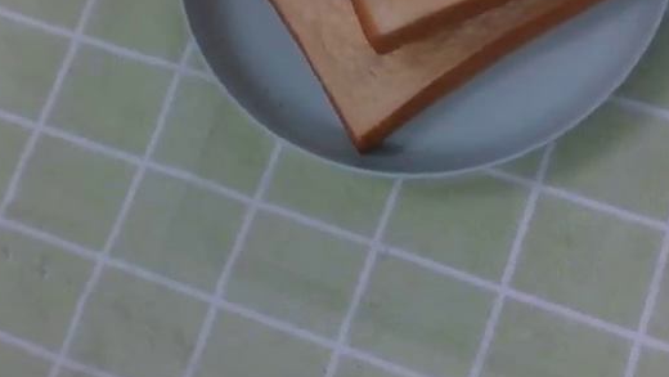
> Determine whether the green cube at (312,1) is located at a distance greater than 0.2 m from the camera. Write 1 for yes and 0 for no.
Not in this picture.
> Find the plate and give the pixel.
(516,116)
